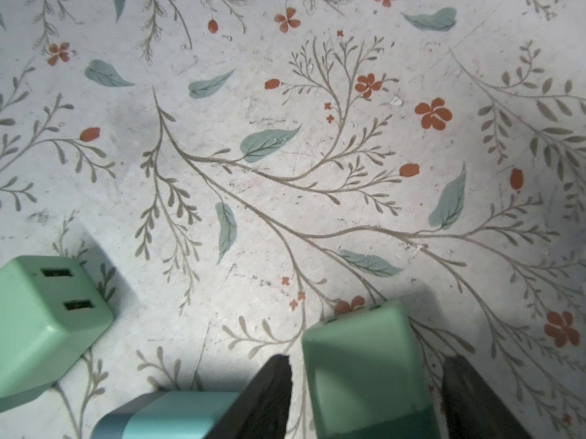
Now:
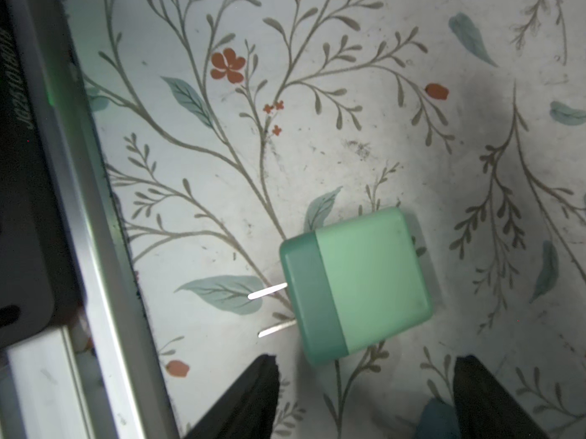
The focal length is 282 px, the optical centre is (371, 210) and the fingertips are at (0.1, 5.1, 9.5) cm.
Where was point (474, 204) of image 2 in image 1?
[146, 207]
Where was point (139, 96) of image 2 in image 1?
out of view
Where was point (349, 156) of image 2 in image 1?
[33, 228]
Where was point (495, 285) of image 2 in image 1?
[183, 265]
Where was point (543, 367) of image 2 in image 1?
[247, 312]
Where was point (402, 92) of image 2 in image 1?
[62, 151]
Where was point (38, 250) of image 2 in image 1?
out of view
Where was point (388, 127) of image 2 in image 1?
[58, 186]
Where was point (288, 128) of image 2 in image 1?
out of view
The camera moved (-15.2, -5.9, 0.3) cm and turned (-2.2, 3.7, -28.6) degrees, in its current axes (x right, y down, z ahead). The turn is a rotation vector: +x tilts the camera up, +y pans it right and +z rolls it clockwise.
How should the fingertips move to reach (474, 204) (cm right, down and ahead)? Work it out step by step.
In image 1: (146, 207)
Lens distortion: small
Without the rotation = (146, 207) rotated by (2.2, -3.7, 28.6) degrees = (147, 77)
Parallax in x = 147 - 474 = -327 px
Pixels from centre = 147 - 371 = -224 px
Depth = (focal length * move right - pixels from centre * move ahead) / parallax = (282 * (-15.2) - (-224) * 0.3) / (-327) = (-4286.4 - (-67.2)) / (-327) = -4219.2 / (-327) = 12.9 cm
Right of the camera = (x - centre x) * depth / focal length = (474 - 371) * 12.9 / 282 = 4.7 cm
Down from the camera = (y - centre y) * depth / focal length = (204 - 210) * 12.9 / 282 = -0.3 cm
From the fingertips = (right, down, depth) - fingertips = (4.7, -0.3, 12.9) - (0.1, 5.1, 9.5) = (4.6, -5.4, 3.4) cm
If I closed now, would that point be between the fingertips? no
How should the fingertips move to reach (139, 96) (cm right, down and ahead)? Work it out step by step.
In image 1: out of view, so can't triangulate
Estimated depth: about 12.2 cm
Right of the camera: about -10.0 cm
Down from the camera: about -4.6 cm
From the fingertips = (right, down, depth) - fingertips = (-10.0, -4.6, 12.2) - (0.1, 5.1, 9.5) = (-10.1, -9.7, 2.7) cm
If I closed now, would that point be between the fingertips? no
